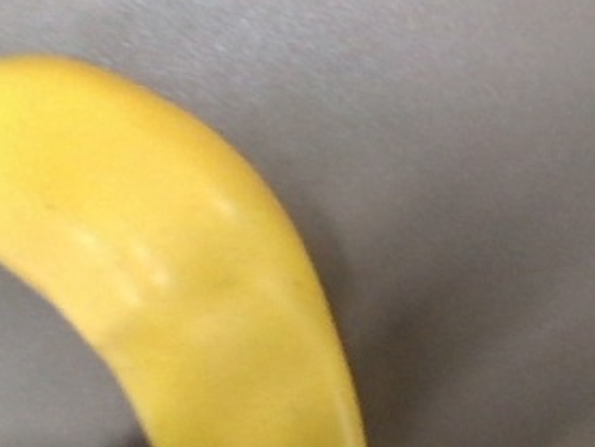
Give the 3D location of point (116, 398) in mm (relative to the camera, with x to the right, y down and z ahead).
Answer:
(-34, 33, 158)

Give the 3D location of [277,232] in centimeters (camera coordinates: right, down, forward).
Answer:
(-0.3, 0.1, 12.8)

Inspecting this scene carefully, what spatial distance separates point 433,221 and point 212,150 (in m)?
0.050

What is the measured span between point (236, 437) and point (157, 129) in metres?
0.049

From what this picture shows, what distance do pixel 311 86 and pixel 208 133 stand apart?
0.028 m

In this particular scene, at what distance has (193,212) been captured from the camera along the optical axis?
125 mm

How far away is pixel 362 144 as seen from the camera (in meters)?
0.156

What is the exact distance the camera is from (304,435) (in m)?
0.130

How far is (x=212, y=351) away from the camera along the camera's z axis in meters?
0.127

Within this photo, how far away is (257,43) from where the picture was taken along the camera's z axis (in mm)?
152

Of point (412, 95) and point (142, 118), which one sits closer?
point (142, 118)

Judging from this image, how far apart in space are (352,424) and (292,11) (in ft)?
0.243

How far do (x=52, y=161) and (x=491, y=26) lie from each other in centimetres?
8.4

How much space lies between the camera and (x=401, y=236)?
0.158m

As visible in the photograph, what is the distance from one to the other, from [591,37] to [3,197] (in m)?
0.110

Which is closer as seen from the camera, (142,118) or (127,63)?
(142,118)

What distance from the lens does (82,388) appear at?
0.157m

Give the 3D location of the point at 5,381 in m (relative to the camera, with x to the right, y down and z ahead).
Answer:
(-0.054, 0.029, 0.156)

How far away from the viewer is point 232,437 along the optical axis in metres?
0.129

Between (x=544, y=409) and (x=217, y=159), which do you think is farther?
(x=544, y=409)

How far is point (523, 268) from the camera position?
0.161 metres
